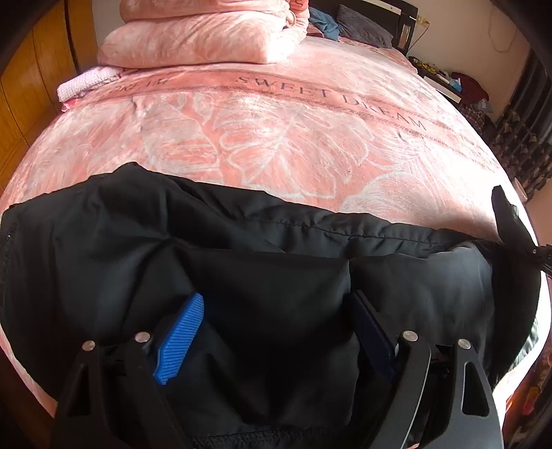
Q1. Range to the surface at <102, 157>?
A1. The camera is 21.5 centimeters from the surface at <102, 157>.

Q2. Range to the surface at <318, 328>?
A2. The camera is 10.2 centimeters from the surface at <318, 328>.

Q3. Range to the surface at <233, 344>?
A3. The camera is 10.5 centimeters from the surface at <233, 344>.

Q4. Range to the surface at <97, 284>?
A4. The camera is 9.8 centimeters from the surface at <97, 284>.

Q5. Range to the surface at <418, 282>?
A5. The camera is 10.8 centimeters from the surface at <418, 282>.

